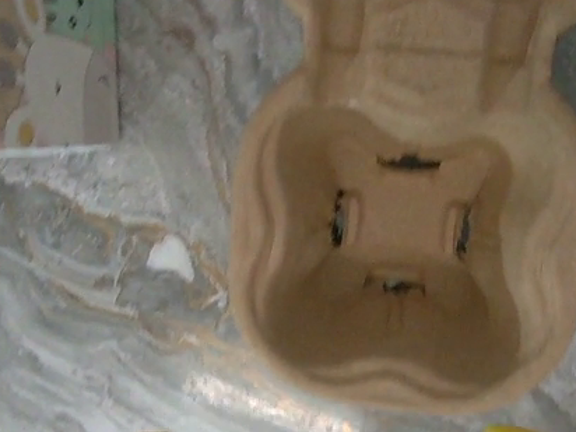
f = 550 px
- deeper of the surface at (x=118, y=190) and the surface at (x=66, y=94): the surface at (x=118, y=190)
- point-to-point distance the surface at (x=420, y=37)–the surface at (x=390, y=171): 6 cm
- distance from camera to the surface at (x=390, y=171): 19 cm
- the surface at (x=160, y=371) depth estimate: 25 cm
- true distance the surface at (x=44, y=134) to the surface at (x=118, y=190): 6 cm
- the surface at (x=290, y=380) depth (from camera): 17 cm
